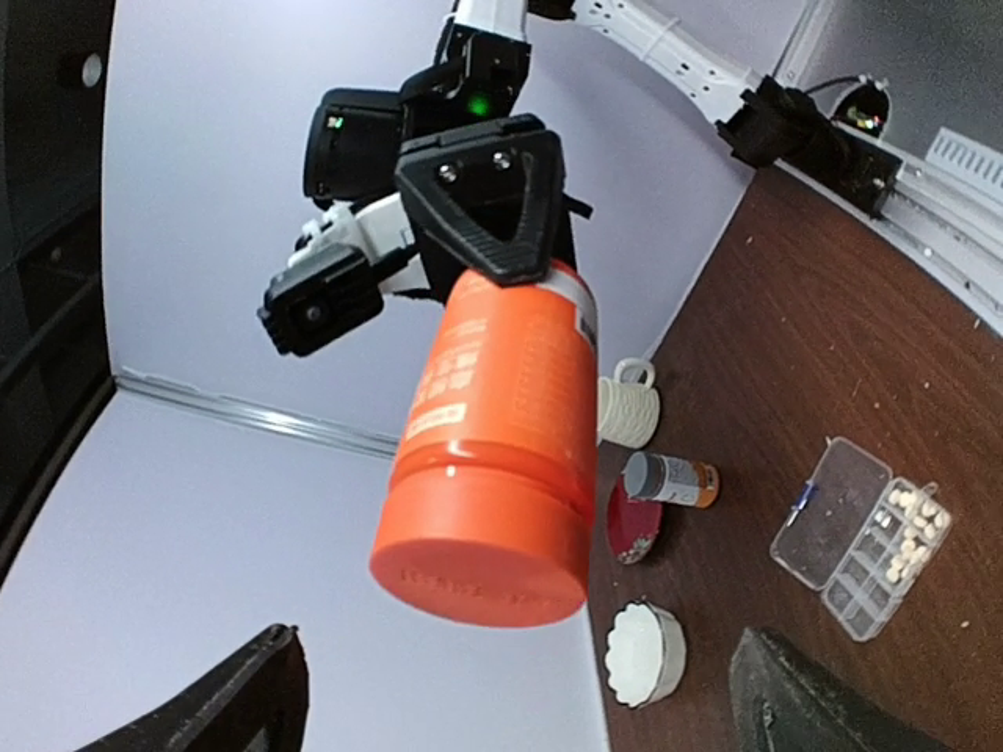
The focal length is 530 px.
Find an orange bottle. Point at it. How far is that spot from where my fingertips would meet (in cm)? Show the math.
Where the fingertips would meet: at (521, 665), depth ≈ 9.3 cm
Orange bottle: at (486, 525), depth ≈ 10.6 cm
Forward = object depth - fingertip depth = 10.6 - 9.3 = 1.3 cm
Right of the fingertips ≈ -0.7 cm
Down from the fingertips ≈ -2.5 cm
Straight-line distance = √(forward² + right² + down²) = √(1.3² + (-0.7)² + (-2.5)²) = 2.9 cm
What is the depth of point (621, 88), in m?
0.618
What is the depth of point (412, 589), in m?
0.122
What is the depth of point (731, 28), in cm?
57.1
